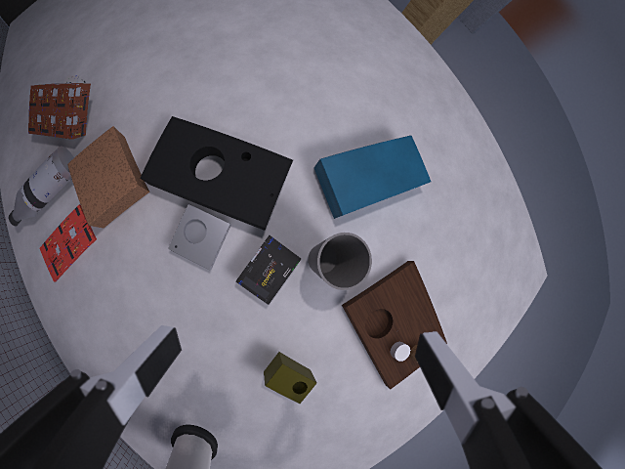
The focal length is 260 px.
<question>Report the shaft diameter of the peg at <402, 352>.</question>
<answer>32 mm</answer>
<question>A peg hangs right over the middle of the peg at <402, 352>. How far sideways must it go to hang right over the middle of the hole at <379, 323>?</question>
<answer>69 mm</answer>
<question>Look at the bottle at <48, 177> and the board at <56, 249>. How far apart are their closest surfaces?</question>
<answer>49 mm</answer>
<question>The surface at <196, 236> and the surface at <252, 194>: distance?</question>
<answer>112 mm</answer>
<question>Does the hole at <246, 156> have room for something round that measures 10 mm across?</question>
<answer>yep</answer>
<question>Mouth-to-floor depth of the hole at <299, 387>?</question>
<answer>16 mm</answer>
